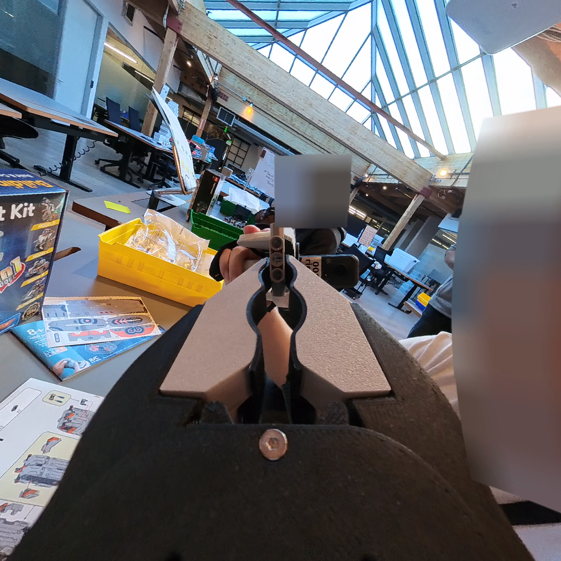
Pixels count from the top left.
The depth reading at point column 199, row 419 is 60mm.
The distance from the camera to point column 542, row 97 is 3845mm.
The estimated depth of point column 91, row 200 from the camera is 854mm.
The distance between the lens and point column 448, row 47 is 4642mm.
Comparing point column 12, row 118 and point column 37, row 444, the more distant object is point column 12, row 118.
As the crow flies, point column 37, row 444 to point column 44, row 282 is 235mm.
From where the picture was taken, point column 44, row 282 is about 372mm away.
